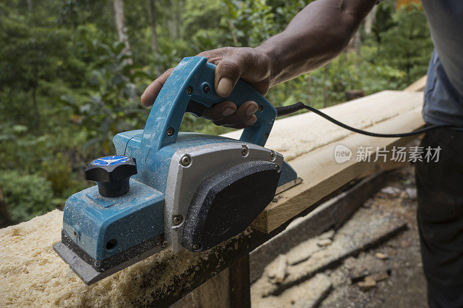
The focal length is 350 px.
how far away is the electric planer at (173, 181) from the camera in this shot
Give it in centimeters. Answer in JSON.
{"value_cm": 39.2}
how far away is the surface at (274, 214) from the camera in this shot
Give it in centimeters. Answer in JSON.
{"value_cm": 50.1}
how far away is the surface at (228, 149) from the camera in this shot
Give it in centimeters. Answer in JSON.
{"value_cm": 42.9}
